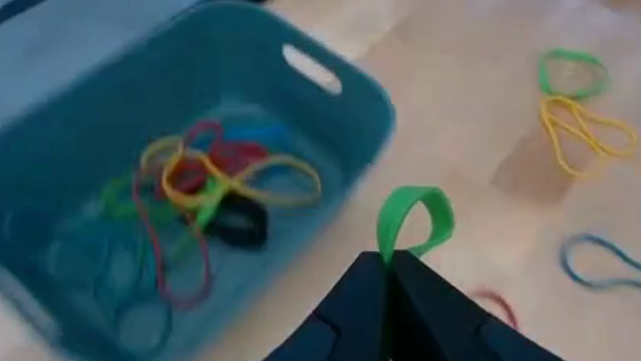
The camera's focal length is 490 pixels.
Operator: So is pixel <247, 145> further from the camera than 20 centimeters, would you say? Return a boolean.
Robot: True
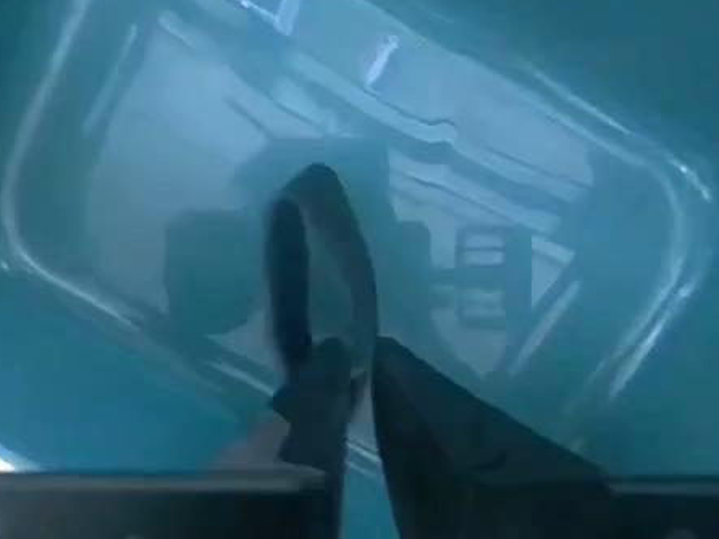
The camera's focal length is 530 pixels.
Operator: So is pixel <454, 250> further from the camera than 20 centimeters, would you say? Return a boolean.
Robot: False
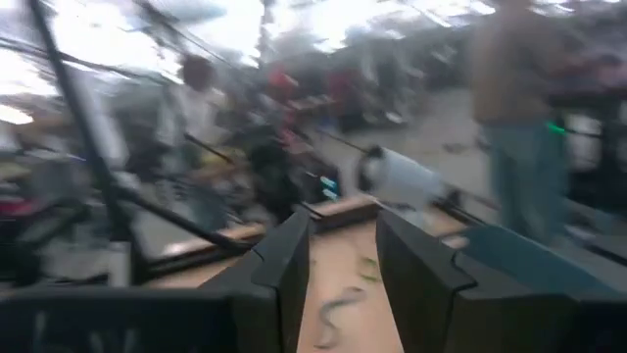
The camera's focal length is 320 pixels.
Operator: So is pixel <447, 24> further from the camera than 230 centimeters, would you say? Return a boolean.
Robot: True
